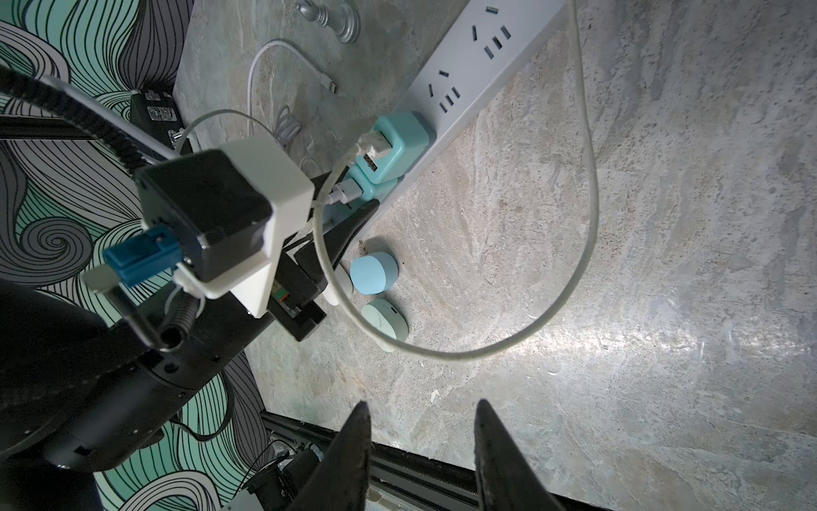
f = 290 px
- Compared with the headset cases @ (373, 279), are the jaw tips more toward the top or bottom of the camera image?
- Bottom
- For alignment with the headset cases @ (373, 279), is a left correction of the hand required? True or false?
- True
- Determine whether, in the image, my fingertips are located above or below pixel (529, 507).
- Above
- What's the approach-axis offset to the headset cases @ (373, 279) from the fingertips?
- 200 millimeters
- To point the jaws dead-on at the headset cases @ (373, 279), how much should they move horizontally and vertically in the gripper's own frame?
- 47 millimeters left; 74 millimeters down
